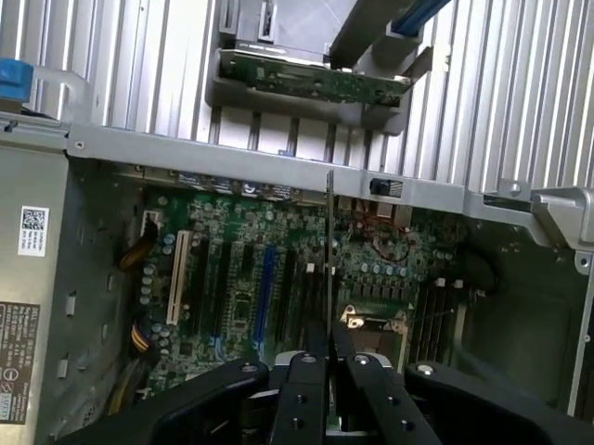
[INFO] the surface at (283, 271) camera depth (mm): 358
[INFO] farther object (the surface at (449, 187) | the surface at (174, 400)): surface at (449, 187)
[INFO] camera depth of the surface at (285, 224) (mm): 359
[INFO] lens-to-surface at (368, 302) distance (mm): 374
